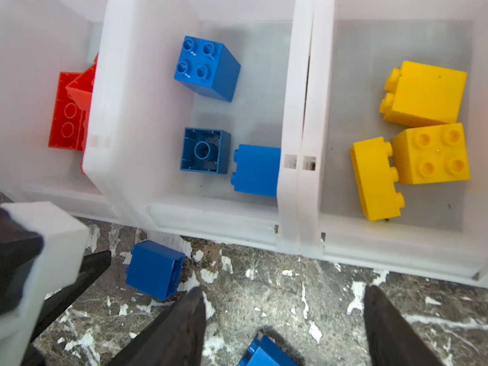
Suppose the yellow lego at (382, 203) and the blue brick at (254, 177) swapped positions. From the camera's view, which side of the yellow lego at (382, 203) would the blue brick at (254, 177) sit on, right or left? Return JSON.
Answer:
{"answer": "right"}
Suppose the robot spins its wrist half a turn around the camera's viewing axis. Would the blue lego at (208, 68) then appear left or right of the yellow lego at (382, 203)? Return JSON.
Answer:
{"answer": "right"}
